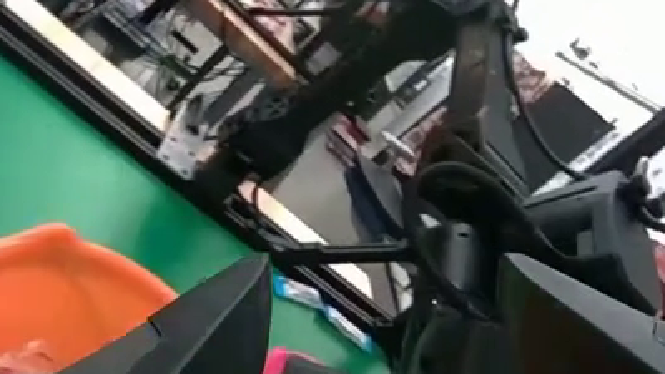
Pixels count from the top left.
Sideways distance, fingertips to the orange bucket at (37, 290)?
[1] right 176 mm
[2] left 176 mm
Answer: 2
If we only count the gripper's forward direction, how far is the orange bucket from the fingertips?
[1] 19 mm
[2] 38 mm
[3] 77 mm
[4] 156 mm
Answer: 4
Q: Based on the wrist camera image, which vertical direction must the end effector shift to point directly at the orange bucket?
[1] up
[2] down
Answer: 2
